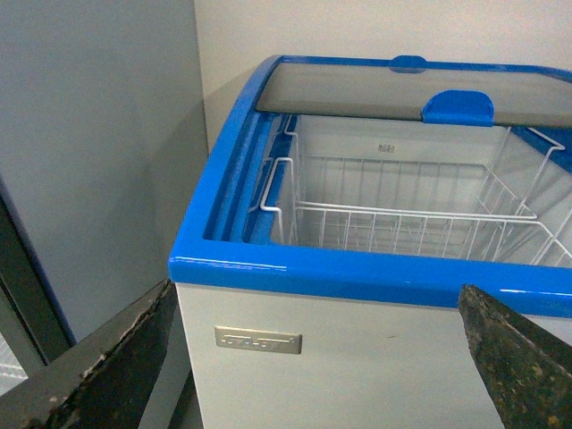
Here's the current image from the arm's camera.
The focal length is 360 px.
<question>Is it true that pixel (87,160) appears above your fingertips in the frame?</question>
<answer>Yes.</answer>
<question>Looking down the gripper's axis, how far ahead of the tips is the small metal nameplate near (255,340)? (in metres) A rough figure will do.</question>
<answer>The approach-axis offset between the TCP and the small metal nameplate near (255,340) is 0.12 m.</answer>
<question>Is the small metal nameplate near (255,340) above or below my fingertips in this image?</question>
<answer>In the image, the small metal nameplate near (255,340) is below the fingertips.</answer>
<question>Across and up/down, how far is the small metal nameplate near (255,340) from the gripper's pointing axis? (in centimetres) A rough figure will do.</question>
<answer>To center the small metal nameplate near (255,340) on the tool axis, the gripper moves 3 cm to the left and 16 cm down.</answer>
